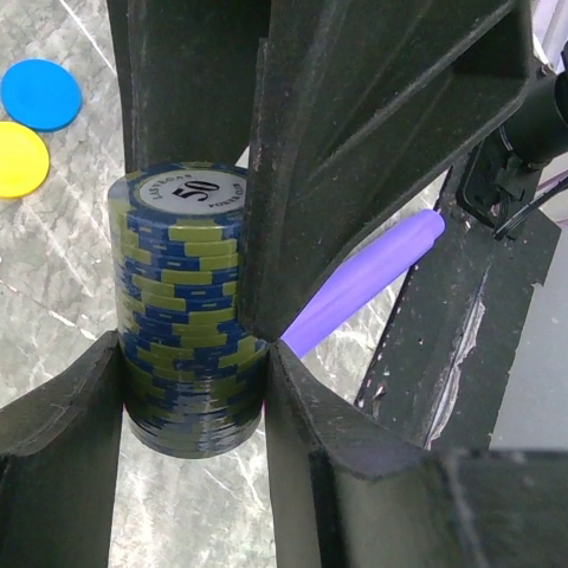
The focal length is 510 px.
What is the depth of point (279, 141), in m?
0.089
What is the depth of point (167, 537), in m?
0.307
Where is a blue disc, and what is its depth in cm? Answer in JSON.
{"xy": [40, 95], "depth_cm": 33.2}
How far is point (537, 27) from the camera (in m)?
0.527
